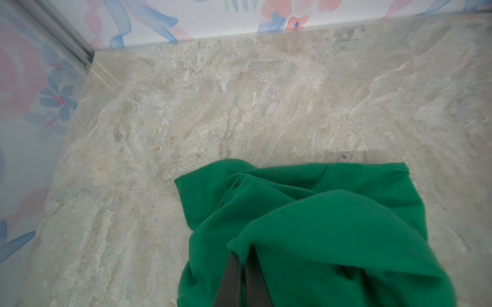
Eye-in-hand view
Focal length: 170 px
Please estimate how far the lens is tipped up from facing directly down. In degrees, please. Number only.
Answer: 21
